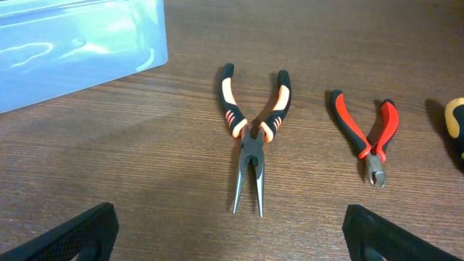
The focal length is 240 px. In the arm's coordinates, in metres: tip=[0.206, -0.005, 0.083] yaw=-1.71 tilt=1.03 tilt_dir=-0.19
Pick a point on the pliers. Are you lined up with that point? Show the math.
Pliers: pixel (251, 153)
Spot straight below the gripper: (219, 249)
Offset right in the picture ≈ 0.026 m
Offset up in the picture ≈ 0.074 m
Picture right, in the arm's axes = (cos(yaw), sin(yaw)) = (cos(-1.71), sin(-1.71)) = (-0.139, -0.990)
Picture up, in the arm's axes = (-sin(yaw), cos(yaw)) = (0.990, -0.139)
Move = offset right * picture right + offset up * picture up = 0.026 * (-0.139, -0.990) + 0.074 * (0.990, -0.139) = (0.070, -0.036) m
Target = tip + move = (0.206, -0.005) + (0.070, -0.036) = (0.276, -0.041) m
Length of the move = sqrt(0.070^2 + (-0.036)^2) = 0.079 m
Lined up (within 0.02 m)? 0.079 >= 0.02, so no
